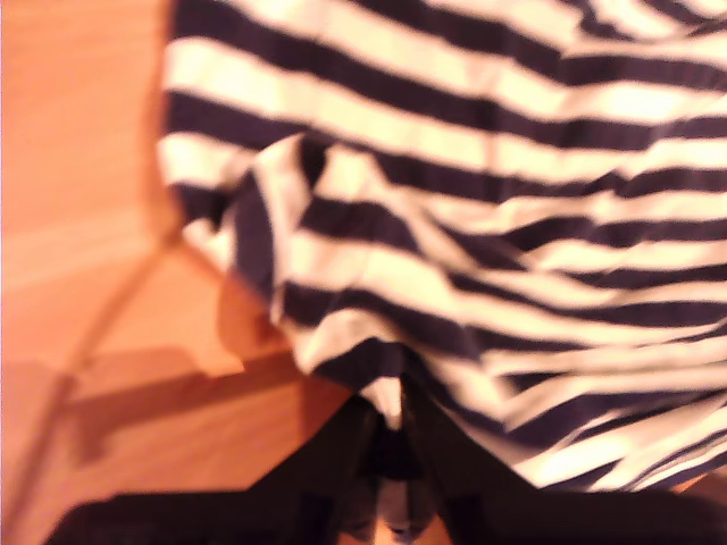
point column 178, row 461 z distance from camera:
13.6 centimetres
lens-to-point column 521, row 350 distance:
17.0 centimetres
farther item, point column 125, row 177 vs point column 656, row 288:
point column 656, row 288
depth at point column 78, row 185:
11.5 centimetres
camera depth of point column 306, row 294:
13.0 centimetres
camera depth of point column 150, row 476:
13.4 centimetres
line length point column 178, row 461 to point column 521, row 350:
10.8 centimetres
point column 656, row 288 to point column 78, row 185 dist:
19.0 centimetres
